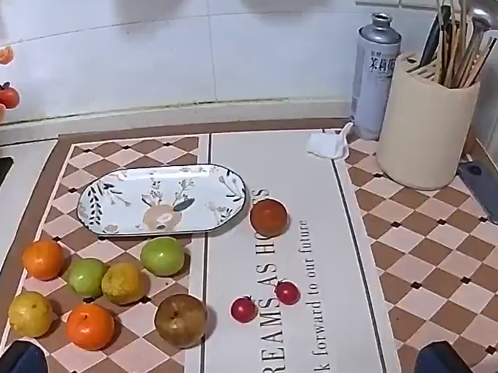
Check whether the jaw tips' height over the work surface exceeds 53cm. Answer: no
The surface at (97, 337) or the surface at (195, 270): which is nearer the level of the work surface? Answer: the surface at (195, 270)
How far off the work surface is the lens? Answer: approximately 50.7cm
